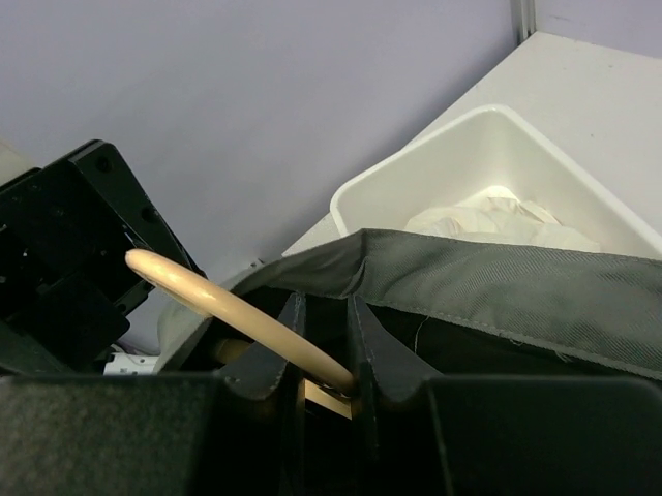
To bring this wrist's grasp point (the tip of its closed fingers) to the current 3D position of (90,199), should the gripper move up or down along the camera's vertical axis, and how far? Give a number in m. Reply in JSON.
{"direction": "up", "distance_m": 0.046}

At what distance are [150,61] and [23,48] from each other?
0.133 meters

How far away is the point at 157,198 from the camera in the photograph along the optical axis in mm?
635

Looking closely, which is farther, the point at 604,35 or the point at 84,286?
the point at 604,35

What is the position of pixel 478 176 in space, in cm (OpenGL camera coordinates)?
(22.6, 12.1, -63.8)

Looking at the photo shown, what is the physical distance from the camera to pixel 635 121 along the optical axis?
63.5cm

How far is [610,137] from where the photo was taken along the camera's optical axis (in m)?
0.638

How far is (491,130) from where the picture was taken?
570 mm

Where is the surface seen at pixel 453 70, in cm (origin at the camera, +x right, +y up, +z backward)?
(23.9, 36.7, -81.2)

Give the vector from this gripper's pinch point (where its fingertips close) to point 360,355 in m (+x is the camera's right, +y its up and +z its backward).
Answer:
(0.007, -0.004, 0.058)

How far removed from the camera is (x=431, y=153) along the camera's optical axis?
593mm

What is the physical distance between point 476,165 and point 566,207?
0.534ft

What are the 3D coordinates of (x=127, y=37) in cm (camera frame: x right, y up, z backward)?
(-25.7, 26.6, -49.6)

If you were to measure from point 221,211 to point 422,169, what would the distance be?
35.0cm

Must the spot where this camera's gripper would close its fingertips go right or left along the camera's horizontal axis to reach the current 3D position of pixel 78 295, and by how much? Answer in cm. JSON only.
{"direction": "left", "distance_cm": 12.8}

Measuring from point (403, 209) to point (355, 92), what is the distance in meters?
0.237

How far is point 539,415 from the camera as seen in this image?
0.105 ft

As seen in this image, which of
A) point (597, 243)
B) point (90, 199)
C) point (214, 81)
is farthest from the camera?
point (214, 81)

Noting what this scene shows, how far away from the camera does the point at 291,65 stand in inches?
24.66

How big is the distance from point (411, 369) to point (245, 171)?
0.653 m

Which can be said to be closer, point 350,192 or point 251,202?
point 350,192

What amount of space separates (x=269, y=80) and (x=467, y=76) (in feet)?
1.470

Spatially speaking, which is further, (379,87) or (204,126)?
(379,87)

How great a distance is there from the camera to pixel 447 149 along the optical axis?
0.593 meters

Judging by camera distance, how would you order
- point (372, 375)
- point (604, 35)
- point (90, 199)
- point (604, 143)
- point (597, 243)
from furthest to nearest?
point (604, 35)
point (604, 143)
point (597, 243)
point (90, 199)
point (372, 375)

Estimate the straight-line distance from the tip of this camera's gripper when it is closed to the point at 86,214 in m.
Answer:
0.142

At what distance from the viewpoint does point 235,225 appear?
2.450ft
